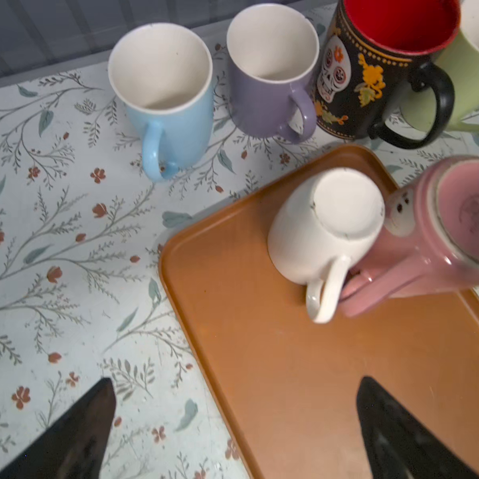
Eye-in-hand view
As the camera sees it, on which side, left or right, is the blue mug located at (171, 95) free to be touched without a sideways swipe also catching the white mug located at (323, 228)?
Left.

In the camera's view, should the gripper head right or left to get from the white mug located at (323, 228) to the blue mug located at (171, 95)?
Left.

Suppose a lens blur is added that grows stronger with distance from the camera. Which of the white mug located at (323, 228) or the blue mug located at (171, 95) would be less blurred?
The white mug.

